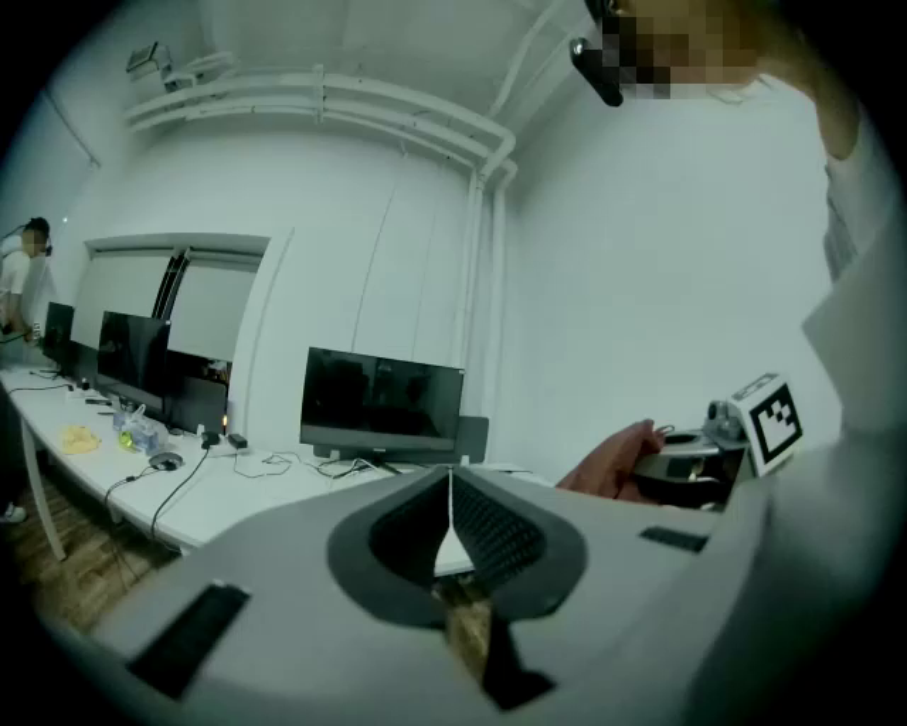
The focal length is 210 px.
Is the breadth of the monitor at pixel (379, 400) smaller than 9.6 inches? no
